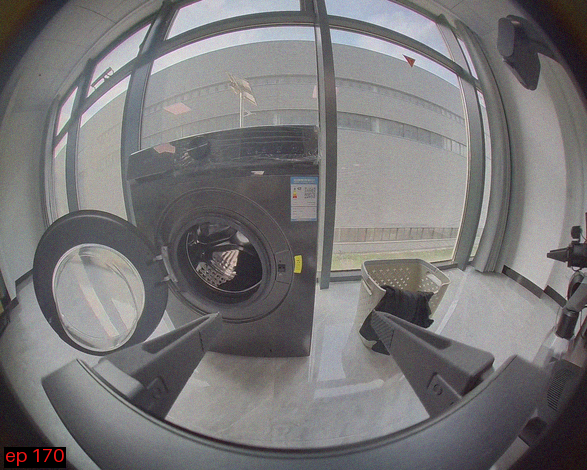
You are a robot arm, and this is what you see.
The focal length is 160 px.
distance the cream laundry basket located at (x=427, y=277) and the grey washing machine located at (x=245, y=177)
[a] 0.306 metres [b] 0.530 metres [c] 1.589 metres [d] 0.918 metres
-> d
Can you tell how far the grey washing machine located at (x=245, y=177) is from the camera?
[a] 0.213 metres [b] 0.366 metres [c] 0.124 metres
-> b
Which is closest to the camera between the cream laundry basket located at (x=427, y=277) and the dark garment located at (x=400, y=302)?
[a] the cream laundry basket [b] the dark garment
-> b
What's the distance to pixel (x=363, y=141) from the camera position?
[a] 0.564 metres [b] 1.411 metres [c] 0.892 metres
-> c
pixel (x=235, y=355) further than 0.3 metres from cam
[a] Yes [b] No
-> a
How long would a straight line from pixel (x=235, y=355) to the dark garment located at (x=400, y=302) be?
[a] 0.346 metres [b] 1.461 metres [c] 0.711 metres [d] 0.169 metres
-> c
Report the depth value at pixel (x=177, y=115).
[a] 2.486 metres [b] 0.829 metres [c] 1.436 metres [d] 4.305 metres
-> b
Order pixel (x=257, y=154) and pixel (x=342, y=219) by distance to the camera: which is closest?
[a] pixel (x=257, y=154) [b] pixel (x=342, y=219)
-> a
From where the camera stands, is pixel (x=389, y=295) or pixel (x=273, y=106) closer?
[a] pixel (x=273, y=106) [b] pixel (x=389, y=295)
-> b
